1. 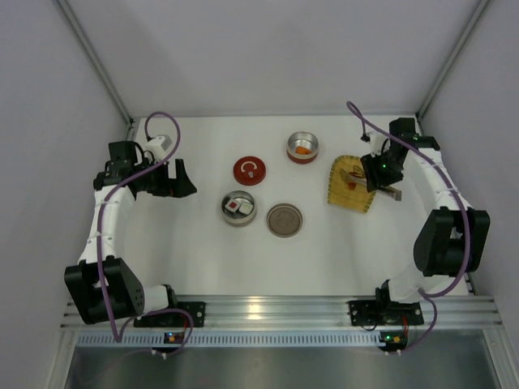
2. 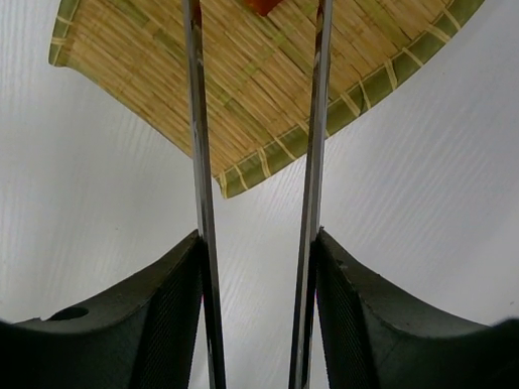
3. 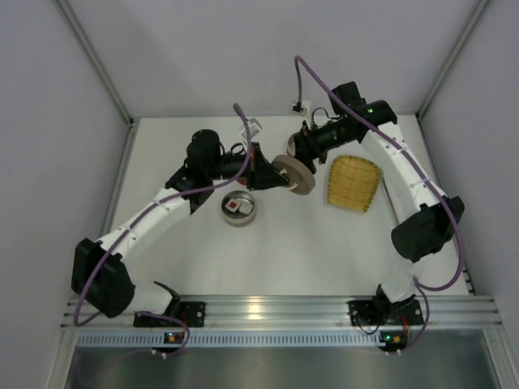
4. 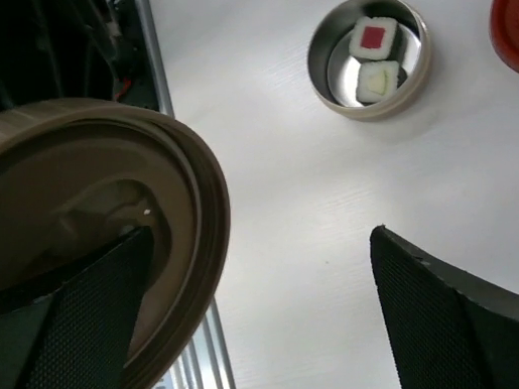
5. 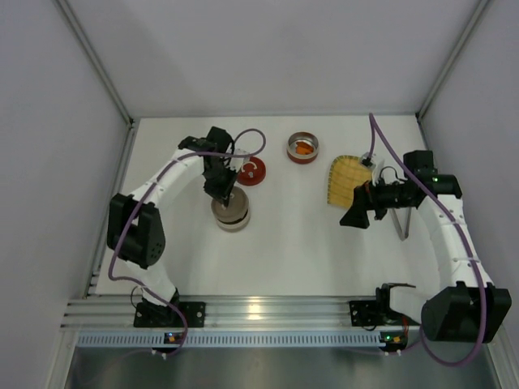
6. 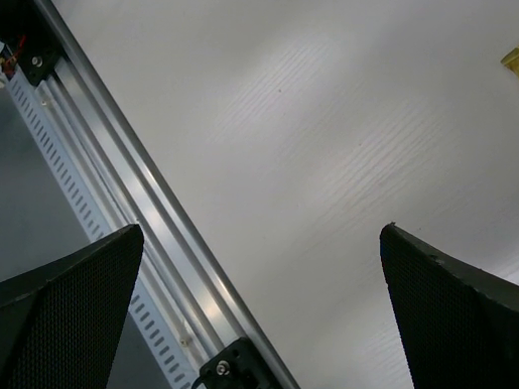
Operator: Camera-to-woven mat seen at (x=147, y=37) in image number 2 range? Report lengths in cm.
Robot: 20.6
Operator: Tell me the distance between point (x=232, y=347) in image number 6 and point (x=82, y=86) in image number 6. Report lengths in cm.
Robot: 35.0
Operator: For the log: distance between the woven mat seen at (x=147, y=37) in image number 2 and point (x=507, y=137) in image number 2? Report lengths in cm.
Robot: 22.4
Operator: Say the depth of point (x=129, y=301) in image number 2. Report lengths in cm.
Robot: 8.2
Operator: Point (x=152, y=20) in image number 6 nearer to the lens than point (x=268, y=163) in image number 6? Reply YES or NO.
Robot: NO
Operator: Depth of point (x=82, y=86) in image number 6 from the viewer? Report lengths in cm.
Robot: 47.9
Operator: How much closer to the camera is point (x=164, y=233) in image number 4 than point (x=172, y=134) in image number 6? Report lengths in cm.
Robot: 26.5
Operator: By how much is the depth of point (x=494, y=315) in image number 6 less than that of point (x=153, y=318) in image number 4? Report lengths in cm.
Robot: 7.5
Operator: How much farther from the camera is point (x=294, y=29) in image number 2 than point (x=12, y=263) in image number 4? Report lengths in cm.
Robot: 10.5
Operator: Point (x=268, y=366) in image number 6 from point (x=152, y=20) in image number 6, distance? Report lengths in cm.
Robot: 37.4
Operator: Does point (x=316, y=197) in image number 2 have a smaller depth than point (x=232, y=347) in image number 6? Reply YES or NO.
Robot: YES
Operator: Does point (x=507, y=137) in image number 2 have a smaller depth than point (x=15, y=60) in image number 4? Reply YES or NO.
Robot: NO
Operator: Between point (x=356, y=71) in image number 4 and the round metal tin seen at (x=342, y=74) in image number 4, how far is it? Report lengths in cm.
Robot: 1.6
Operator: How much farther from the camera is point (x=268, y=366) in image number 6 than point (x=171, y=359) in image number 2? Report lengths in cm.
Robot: 28.2
